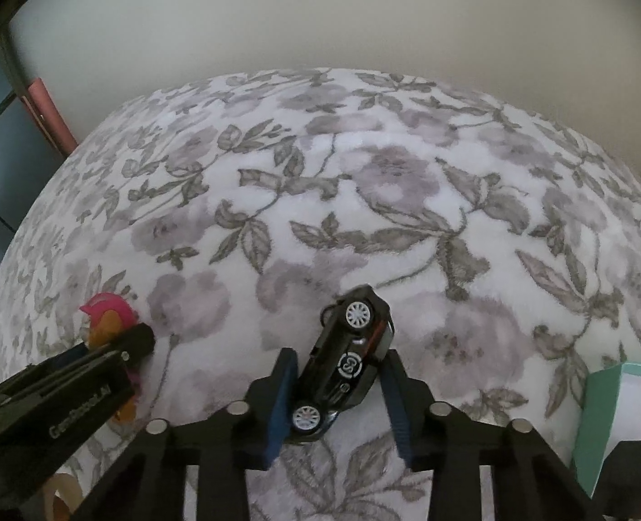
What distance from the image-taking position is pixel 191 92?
367 mm

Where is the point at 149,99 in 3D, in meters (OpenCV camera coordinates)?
(-0.355, -0.338, 0.425)

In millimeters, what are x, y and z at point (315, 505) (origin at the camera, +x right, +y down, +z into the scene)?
(-4, 112, 92)

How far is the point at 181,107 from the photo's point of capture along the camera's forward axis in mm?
335

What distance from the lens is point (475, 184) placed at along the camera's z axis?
16.5 centimetres

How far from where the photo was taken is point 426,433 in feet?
0.211

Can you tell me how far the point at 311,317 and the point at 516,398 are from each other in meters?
0.116

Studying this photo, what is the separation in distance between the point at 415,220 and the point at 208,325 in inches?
5.35

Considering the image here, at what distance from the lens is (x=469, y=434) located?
59 mm

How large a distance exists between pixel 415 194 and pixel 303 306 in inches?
3.95

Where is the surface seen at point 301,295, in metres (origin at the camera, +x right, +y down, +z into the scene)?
(-0.010, 0.019, 0.149)

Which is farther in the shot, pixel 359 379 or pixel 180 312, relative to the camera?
pixel 180 312

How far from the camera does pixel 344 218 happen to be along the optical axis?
169mm

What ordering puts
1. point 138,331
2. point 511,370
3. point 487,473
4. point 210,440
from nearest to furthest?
1. point 210,440
2. point 487,473
3. point 511,370
4. point 138,331

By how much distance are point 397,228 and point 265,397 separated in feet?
0.386

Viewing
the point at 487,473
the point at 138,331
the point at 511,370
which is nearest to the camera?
the point at 487,473

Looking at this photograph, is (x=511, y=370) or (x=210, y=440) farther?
(x=511, y=370)

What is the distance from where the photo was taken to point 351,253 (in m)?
0.156

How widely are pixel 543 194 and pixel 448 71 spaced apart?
0.714 feet

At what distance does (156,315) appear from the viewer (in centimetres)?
15.7

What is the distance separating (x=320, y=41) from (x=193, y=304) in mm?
372

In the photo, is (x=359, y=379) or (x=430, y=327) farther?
(x=430, y=327)

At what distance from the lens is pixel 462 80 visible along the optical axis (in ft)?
0.871
